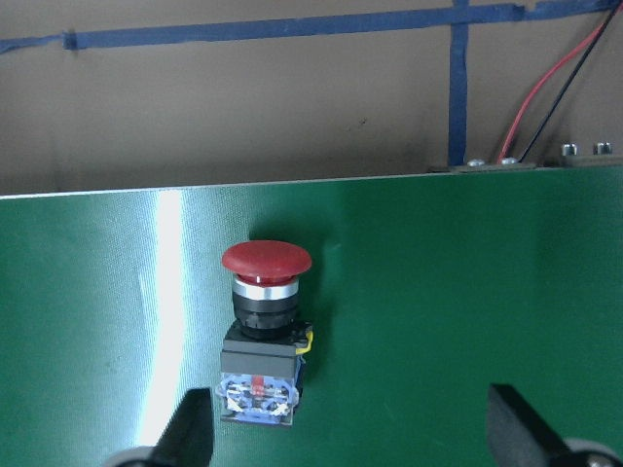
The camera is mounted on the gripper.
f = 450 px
What is the true length of the red-capped button @ 260,262, not its size in pixels in centimetres? Answer: 3.9 cm
